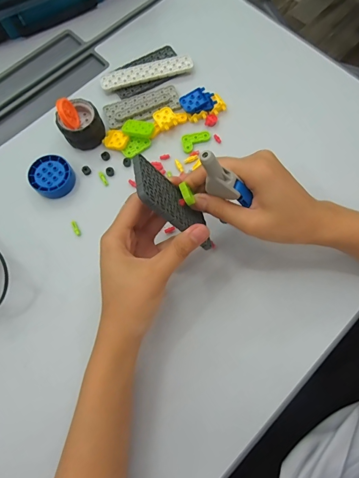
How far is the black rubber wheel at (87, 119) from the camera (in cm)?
39.8
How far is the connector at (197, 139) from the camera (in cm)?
41.3
